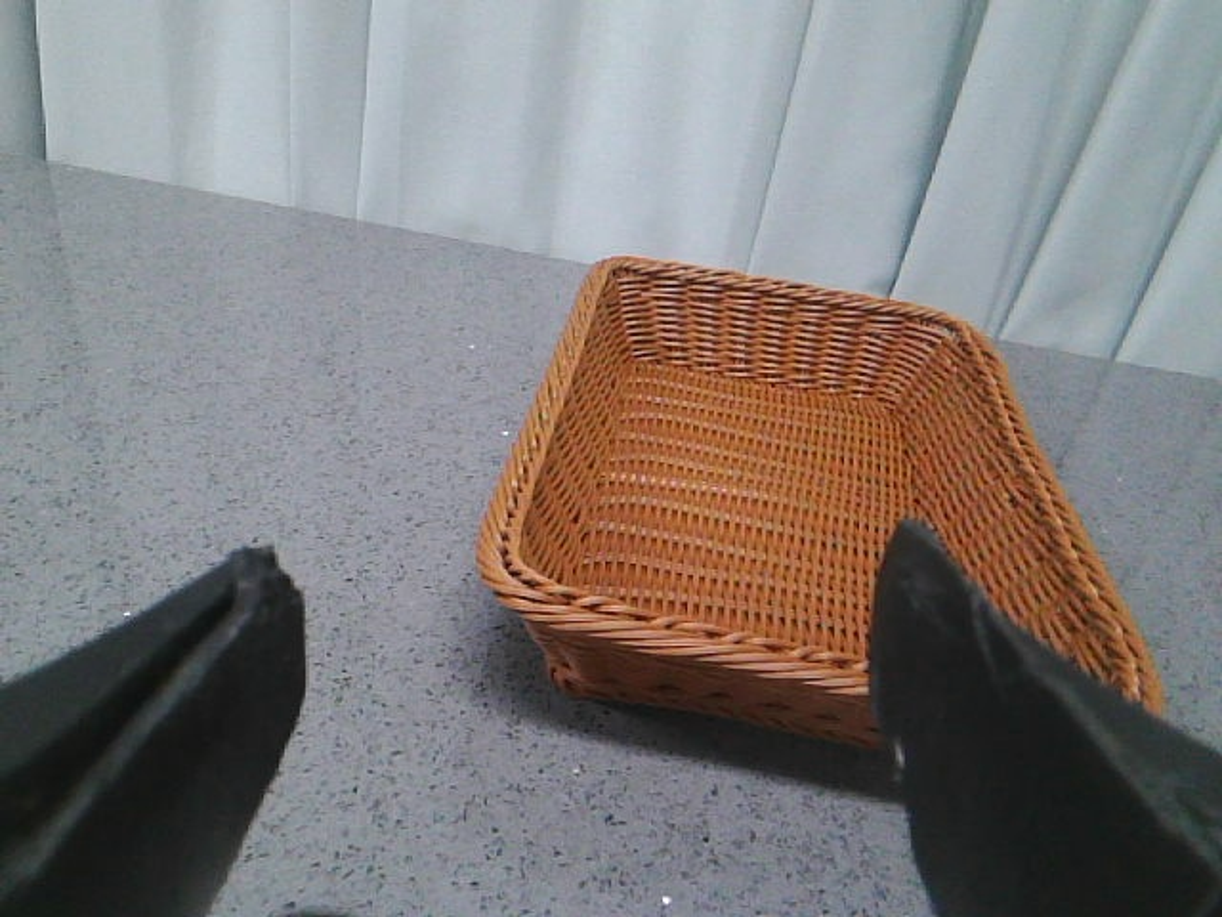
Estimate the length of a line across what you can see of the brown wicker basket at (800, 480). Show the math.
Actual size: about 24.6 cm
Edge pixels: (509, 457), (1103, 562)
Size in pixels = sqrt((1103 - 509)^2 + (562 - 457)^2) = 603 px
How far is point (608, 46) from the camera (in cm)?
67.4
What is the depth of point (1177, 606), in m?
0.480
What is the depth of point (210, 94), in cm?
71.2
